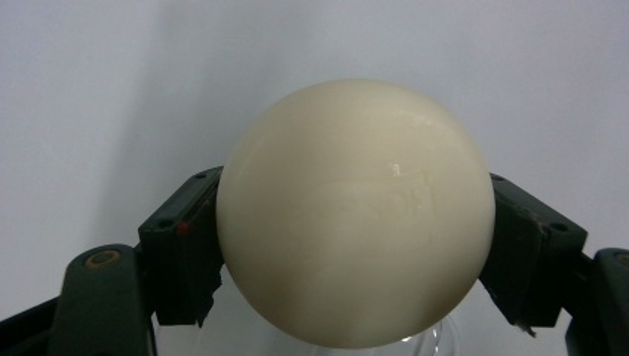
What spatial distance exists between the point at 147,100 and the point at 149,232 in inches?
4.14

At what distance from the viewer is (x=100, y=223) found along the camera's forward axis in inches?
6.16

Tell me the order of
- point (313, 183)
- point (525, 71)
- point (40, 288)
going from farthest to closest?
point (40, 288)
point (525, 71)
point (313, 183)

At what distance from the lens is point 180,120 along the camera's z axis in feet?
0.492

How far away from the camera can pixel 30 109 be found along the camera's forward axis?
0.154 metres

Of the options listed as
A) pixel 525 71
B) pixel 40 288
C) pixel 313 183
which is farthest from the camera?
pixel 40 288

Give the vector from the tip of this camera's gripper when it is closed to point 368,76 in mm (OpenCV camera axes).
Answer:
(14, -53, 29)

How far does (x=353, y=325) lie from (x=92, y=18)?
0.569 feet

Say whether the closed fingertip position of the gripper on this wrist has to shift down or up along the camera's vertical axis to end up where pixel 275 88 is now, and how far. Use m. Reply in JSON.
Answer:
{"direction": "up", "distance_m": 0.048}

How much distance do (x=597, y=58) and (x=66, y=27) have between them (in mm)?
239

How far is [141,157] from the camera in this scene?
153 mm

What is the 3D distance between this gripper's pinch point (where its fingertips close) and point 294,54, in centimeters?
7.3

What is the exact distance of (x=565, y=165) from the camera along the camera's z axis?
0.140 m

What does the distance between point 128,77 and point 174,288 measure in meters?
0.121

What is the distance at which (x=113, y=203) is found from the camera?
15.5 centimetres

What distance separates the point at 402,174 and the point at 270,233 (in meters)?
0.033

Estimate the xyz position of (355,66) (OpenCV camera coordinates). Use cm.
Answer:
(1.8, -5.0, 14.3)

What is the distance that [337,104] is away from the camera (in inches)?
2.82

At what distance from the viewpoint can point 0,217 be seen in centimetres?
16.0

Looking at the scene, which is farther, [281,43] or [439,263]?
[281,43]

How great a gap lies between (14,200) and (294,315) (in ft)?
0.547

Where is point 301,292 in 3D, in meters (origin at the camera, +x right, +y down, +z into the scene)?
(-0.003, 0.027, 0.076)

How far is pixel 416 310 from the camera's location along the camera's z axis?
0.077m

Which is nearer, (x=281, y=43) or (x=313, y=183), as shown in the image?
(x=313, y=183)

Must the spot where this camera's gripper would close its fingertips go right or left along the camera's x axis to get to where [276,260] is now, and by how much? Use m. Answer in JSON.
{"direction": "left", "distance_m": 0.018}

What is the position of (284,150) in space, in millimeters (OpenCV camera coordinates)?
(-7, -6, 72)
